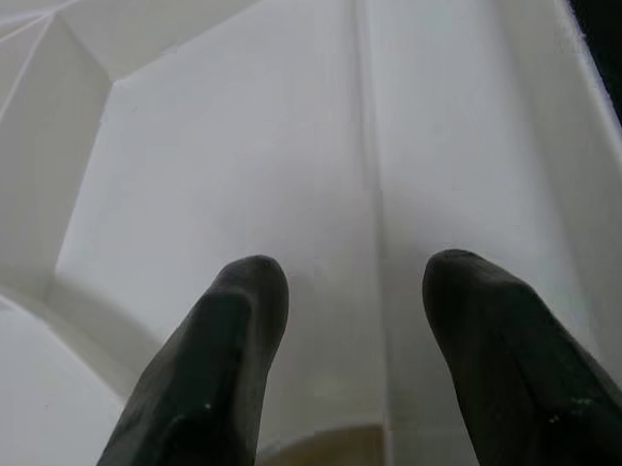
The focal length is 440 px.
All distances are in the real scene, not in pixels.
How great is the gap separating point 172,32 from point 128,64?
0.028 m

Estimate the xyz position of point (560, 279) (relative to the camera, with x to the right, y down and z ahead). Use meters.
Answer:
(0.060, 0.011, 0.102)

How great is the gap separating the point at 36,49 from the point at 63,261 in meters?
0.091

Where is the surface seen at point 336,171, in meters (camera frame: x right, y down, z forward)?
(0.008, -0.020, 0.143)

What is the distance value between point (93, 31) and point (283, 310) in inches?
6.91

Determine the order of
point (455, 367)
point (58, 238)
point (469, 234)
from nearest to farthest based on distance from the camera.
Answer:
1. point (455, 367)
2. point (469, 234)
3. point (58, 238)

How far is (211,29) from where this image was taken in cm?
20.1

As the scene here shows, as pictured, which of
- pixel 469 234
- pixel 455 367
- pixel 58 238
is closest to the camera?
pixel 455 367

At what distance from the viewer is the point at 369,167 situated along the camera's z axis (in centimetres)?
13.6

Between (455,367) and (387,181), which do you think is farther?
(387,181)

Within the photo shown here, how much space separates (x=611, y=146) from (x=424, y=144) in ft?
0.166

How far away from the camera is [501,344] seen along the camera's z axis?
2.49 inches

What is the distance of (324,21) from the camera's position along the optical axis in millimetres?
173

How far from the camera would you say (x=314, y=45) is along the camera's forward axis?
171 millimetres

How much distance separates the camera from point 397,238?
0.121m

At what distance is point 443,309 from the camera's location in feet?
0.293

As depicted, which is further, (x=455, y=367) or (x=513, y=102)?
(x=513, y=102)

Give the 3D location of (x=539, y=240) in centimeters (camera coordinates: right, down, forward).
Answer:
(5.8, 0.2, 10.8)

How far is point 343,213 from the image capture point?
13.5 centimetres

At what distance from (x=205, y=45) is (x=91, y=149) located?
7.0cm

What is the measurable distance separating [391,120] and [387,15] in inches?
1.80

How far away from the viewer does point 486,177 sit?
0.400 ft

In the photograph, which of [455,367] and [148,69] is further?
[148,69]
